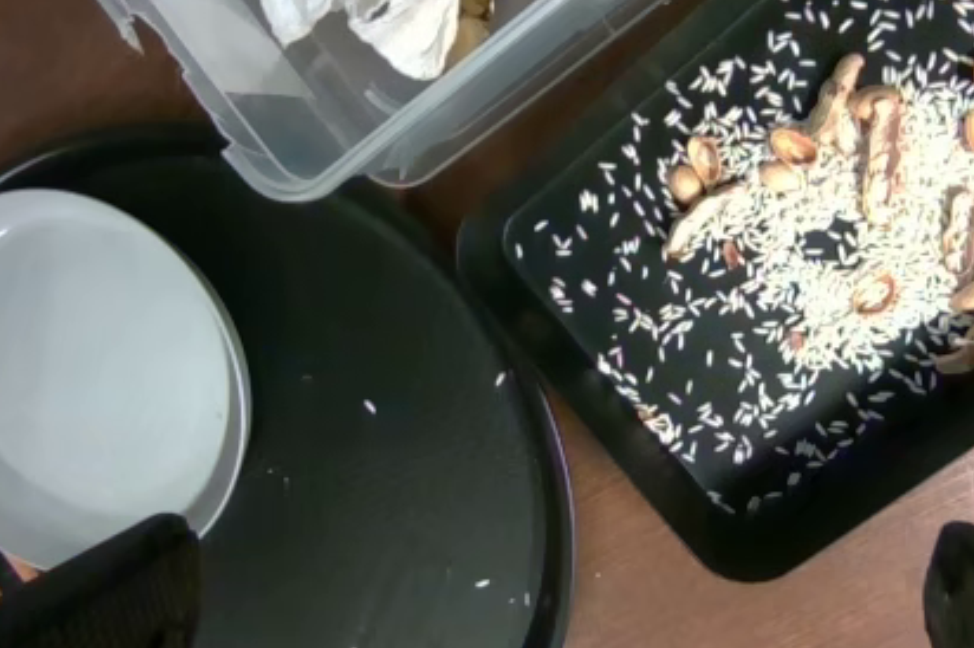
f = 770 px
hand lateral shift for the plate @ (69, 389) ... left by 0.24 m
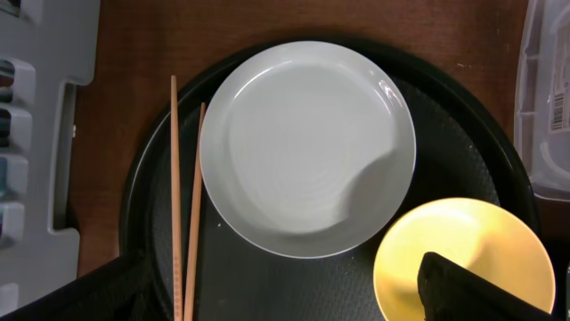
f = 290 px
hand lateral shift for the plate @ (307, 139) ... right by 0.02 m
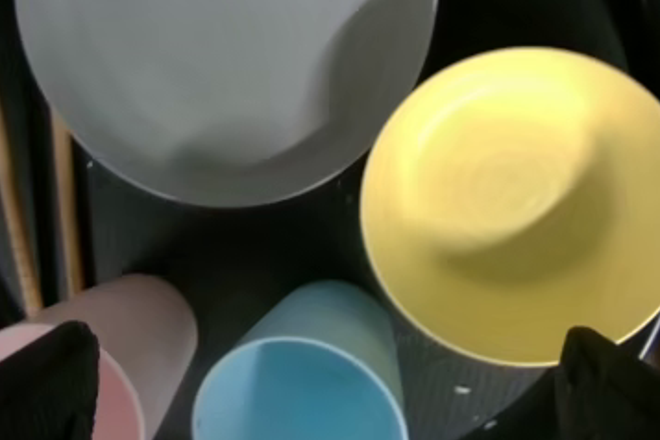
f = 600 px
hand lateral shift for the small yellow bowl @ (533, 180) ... right by 0.09 m
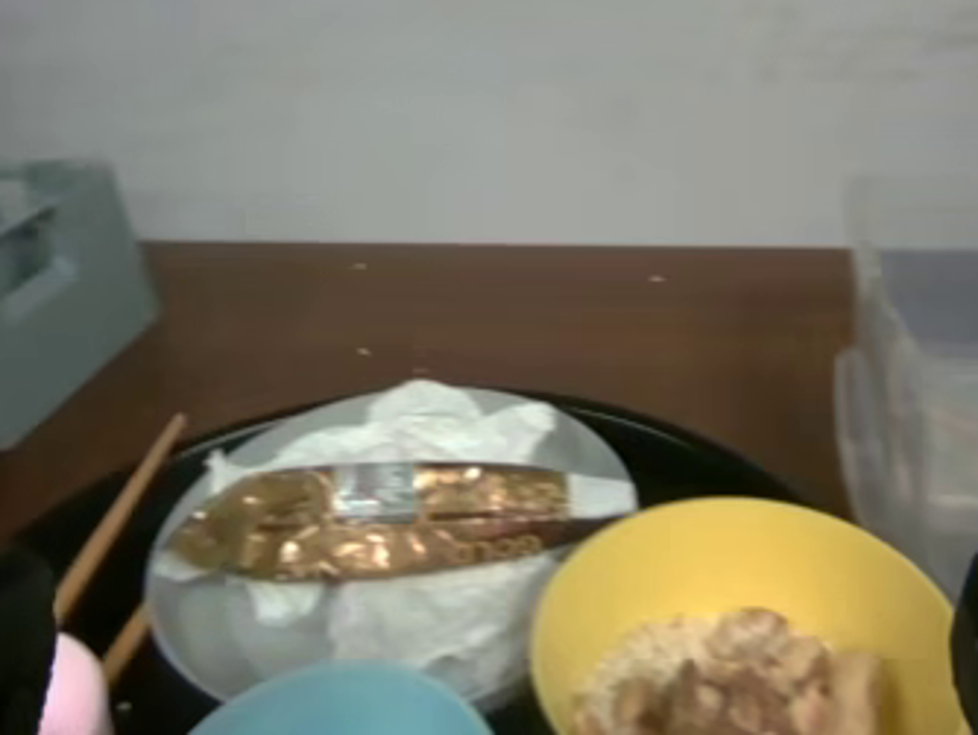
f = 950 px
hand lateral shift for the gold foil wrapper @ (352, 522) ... left by 0.05 m
